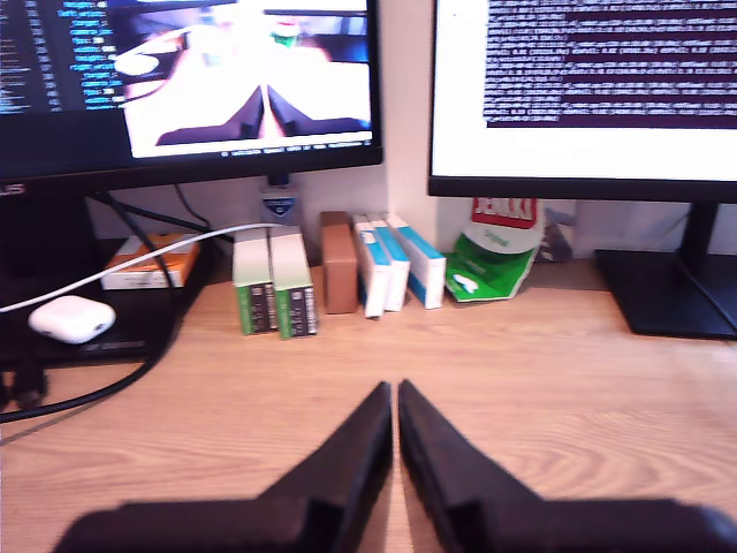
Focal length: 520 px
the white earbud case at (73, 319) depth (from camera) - 42.2 cm
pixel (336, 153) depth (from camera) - 49.8 cm
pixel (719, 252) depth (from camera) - 60.2 cm
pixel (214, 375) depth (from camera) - 40.9 cm
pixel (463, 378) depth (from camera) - 40.0 cm
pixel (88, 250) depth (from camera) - 52.1 cm
